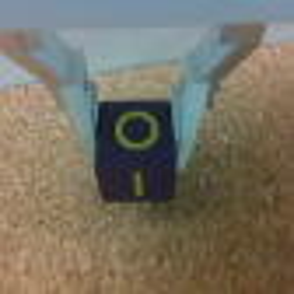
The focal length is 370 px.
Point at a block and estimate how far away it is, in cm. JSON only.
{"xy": [134, 155], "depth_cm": 16.7}
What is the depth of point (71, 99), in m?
0.153
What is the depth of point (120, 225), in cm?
20.6
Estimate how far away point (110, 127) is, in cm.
17.4
